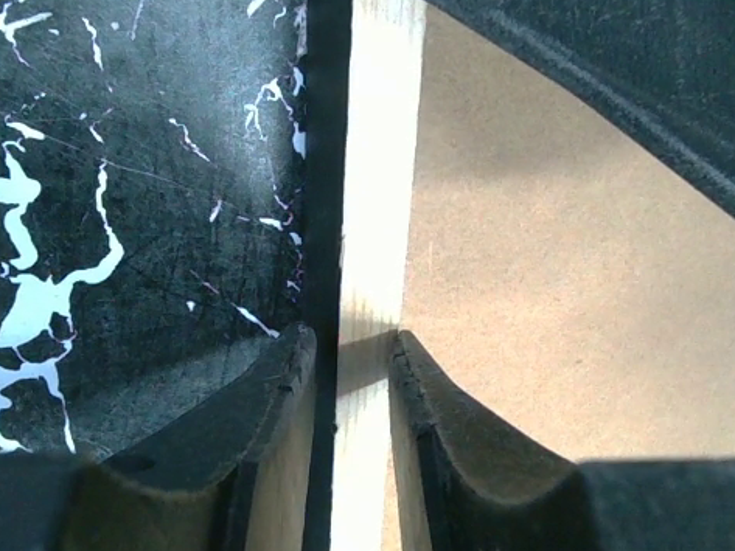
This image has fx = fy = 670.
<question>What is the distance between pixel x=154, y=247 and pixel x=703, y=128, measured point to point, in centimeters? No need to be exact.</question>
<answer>10 cm</answer>
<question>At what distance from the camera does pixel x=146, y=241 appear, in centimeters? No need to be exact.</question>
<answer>13 cm</answer>
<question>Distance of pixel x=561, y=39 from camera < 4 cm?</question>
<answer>no</answer>
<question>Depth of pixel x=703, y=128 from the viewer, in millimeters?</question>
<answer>87 mm</answer>
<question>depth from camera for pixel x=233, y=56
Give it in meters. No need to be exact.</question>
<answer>0.12 m</answer>
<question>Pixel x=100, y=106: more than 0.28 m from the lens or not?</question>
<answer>no</answer>
